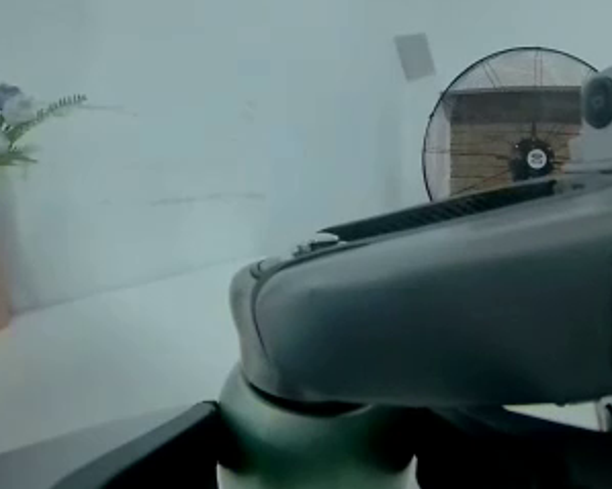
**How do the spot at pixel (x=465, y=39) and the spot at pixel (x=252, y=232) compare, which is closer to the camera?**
spot at pixel (x=252, y=232)

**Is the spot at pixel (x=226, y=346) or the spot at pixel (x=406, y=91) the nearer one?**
spot at pixel (x=226, y=346)

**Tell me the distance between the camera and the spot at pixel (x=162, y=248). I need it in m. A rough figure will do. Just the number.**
0.52

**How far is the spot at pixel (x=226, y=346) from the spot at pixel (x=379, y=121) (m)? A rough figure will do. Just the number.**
1.10

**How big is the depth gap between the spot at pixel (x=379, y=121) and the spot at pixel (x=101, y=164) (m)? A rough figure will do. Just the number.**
0.74

